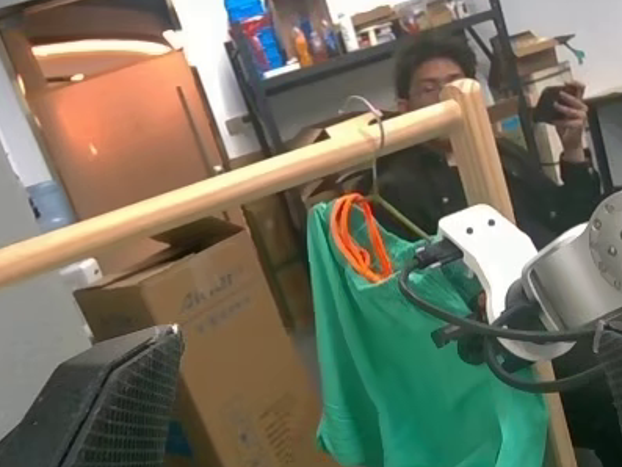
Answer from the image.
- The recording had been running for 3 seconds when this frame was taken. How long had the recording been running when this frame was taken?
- It had been running for 3 seconds.
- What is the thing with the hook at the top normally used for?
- Hanging up clothes.
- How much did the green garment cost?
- Can't tell from the photo.
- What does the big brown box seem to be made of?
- Cardboard.
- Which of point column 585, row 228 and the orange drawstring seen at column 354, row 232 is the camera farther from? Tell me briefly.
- The orange drawstring seen at column 354, row 232 sits farther back.
